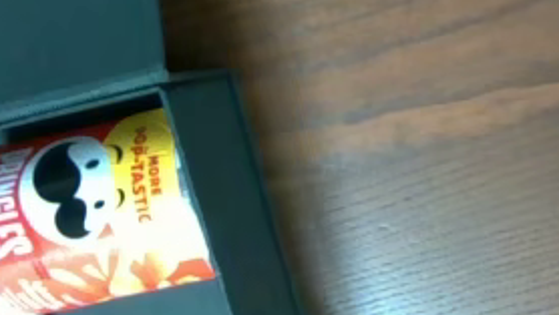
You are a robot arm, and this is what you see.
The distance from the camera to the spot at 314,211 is 30 cm.
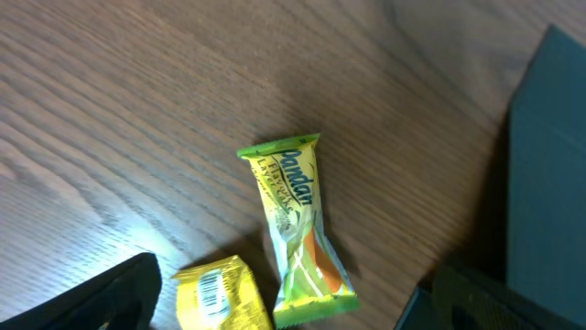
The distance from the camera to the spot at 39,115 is 19 cm.
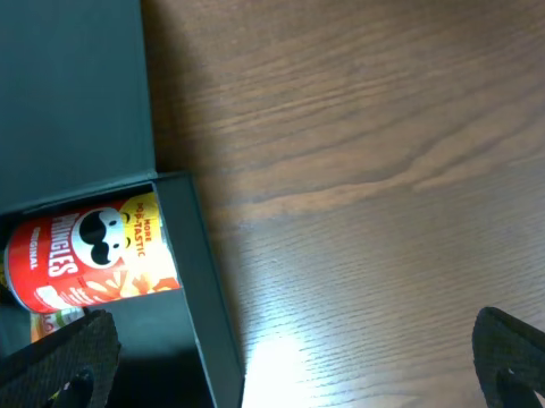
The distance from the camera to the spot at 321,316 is 30 cm.
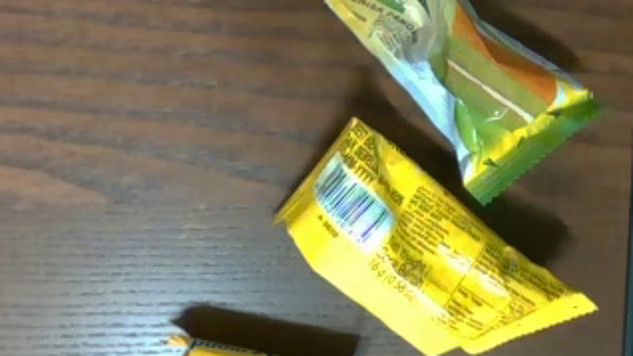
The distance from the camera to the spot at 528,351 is 26 cm.
